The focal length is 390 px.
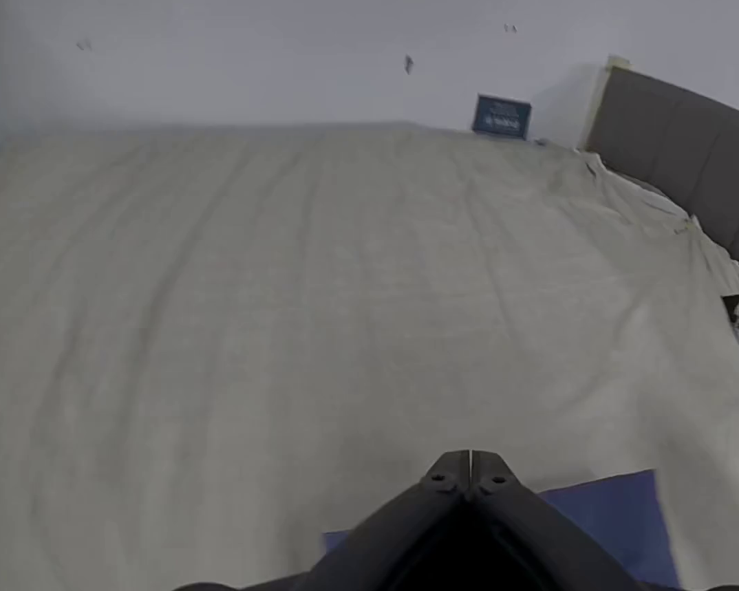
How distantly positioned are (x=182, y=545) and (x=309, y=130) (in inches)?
35.20

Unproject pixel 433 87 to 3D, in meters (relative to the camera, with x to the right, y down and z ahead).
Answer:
(0.155, -0.585, 0.986)

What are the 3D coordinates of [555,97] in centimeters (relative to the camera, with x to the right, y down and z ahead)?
(54.2, -61.9, 99.8)

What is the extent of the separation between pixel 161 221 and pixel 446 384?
44.7 cm

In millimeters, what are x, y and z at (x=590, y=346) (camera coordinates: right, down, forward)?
(235, 58, 372)

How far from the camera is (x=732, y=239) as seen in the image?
1.638 feet

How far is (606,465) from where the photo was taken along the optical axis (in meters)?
0.267

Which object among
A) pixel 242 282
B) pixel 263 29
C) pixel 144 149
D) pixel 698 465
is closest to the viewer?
pixel 698 465

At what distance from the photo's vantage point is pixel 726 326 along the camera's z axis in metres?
0.384

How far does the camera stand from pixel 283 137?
836 mm

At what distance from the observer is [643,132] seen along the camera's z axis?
736 mm

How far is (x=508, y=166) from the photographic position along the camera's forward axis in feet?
2.581

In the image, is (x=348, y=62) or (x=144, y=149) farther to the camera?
(x=348, y=62)

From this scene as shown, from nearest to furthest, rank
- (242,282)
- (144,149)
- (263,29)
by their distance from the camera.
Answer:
(242,282) → (144,149) → (263,29)

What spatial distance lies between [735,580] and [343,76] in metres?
1.214

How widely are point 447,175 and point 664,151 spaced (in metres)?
0.528

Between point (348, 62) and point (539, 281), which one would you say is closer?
point (539, 281)

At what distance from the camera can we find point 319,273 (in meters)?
0.449

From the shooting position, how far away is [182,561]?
208 mm

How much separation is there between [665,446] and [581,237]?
0.375 meters

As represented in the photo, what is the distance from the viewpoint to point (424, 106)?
3.353 ft

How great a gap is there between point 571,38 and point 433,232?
0.895 meters

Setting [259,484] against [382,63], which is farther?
[382,63]
